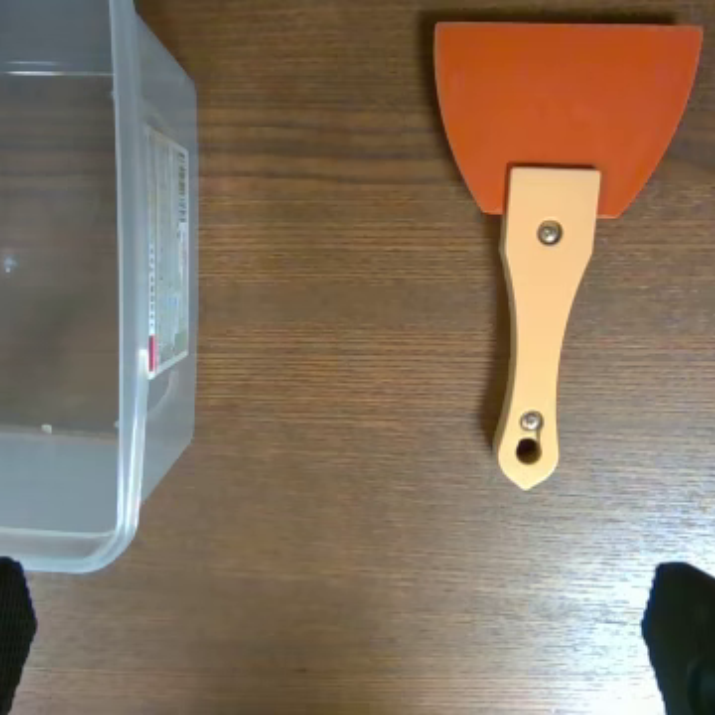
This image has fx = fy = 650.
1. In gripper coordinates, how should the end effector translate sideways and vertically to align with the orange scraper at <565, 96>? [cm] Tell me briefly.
It's 8.8 centimetres right and 6.0 centimetres up.
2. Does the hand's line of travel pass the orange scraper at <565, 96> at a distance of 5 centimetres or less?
No
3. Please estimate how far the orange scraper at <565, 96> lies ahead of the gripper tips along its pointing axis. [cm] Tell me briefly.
The orange scraper at <565, 96>: 19.3 centimetres.
